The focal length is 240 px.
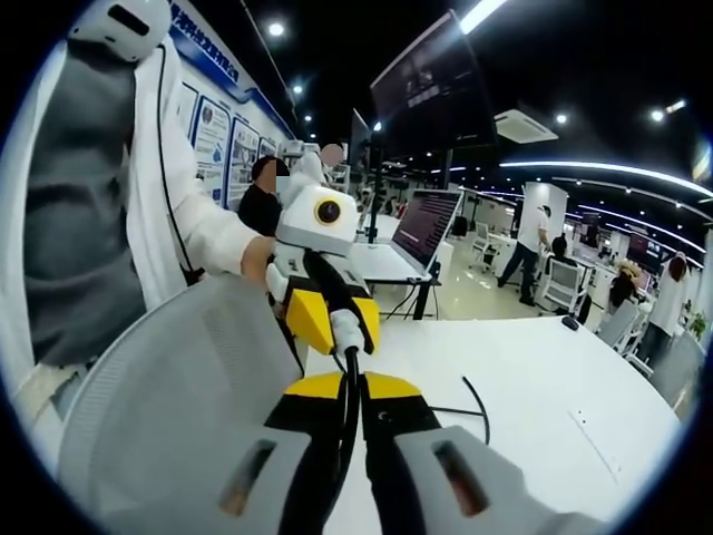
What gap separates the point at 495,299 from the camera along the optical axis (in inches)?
115.68

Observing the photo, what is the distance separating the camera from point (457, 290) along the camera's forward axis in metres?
3.14

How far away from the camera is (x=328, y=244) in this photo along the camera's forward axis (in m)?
0.23

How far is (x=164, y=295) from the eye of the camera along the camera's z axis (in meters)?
0.21

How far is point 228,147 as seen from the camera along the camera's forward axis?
2.06 metres

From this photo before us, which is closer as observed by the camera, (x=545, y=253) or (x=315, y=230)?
(x=315, y=230)

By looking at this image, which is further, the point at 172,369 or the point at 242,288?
the point at 242,288

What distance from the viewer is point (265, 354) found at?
1.109 ft

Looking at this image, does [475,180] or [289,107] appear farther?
[475,180]

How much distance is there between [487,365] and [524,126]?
3.33 metres

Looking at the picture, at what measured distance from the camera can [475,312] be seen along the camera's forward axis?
250.1 cm

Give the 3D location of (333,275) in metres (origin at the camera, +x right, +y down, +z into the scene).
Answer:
(-0.020, 0.005, 0.203)

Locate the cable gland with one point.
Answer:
(343, 332)

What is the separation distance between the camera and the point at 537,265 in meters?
2.78

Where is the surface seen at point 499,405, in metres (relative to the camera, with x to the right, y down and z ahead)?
(0.294, 0.277, 0.356)

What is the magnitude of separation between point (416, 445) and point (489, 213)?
6157 millimetres

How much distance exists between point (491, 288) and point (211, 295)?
12.874 ft

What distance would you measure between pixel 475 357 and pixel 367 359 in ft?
0.93
